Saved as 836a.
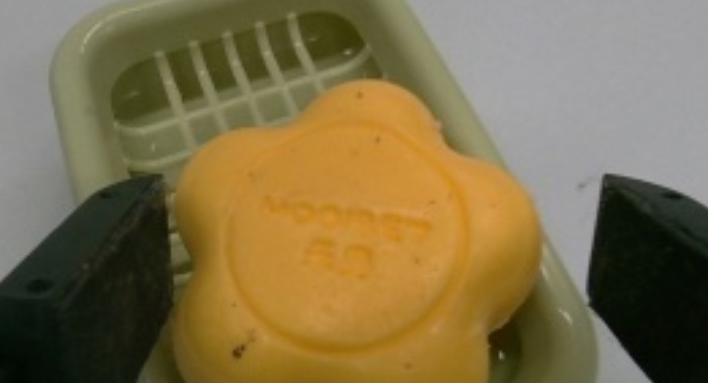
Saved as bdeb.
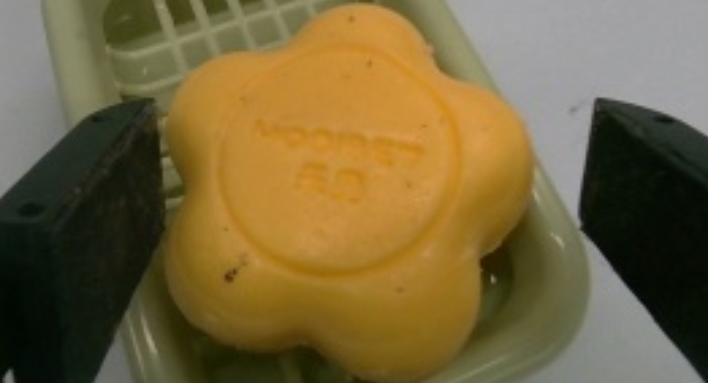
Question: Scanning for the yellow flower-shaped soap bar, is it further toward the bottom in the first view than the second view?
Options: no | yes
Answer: yes

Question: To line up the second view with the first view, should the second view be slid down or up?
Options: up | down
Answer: down

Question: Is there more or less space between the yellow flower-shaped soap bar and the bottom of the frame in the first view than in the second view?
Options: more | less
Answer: less

